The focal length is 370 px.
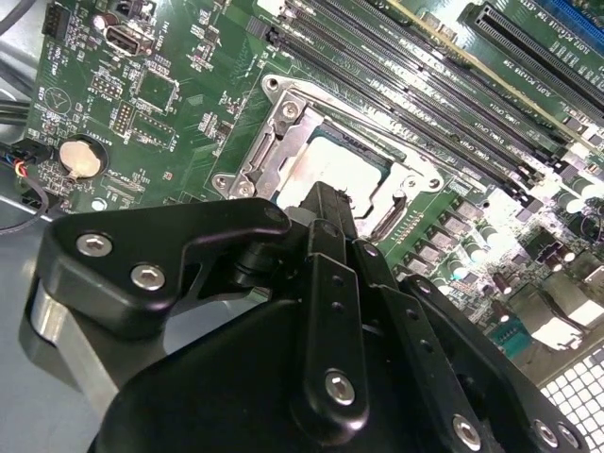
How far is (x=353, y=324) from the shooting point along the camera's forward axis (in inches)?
3.13

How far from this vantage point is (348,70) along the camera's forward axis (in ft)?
0.547

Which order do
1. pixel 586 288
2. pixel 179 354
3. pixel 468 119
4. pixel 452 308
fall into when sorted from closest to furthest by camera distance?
pixel 179 354, pixel 452 308, pixel 468 119, pixel 586 288

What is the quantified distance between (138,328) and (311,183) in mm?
131

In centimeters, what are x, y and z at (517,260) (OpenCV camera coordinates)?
(12.6, 2.1, 21.6)

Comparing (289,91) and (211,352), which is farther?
(289,91)

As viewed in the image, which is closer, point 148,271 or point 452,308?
point 148,271

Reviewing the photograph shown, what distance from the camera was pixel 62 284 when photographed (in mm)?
66

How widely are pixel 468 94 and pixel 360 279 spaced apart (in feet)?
0.373

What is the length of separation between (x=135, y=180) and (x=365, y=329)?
0.510ft

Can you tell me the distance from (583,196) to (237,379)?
0.201 m

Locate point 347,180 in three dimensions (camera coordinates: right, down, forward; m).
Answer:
(0.023, -0.022, 0.186)

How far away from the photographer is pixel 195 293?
0.320 ft

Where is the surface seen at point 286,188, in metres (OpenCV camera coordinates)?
(-0.007, -0.018, 0.189)

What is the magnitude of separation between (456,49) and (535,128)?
0.181ft

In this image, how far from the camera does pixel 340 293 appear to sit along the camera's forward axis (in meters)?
0.088

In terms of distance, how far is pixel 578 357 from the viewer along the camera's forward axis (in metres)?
0.204

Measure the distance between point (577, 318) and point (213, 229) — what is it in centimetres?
20.8

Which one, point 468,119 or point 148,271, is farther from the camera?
point 468,119

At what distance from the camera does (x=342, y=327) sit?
3.04 inches

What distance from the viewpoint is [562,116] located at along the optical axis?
17.4 cm

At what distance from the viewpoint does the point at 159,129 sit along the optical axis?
0.184 m

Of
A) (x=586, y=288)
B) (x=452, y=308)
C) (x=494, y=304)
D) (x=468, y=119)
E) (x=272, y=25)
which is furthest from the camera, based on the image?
(x=494, y=304)
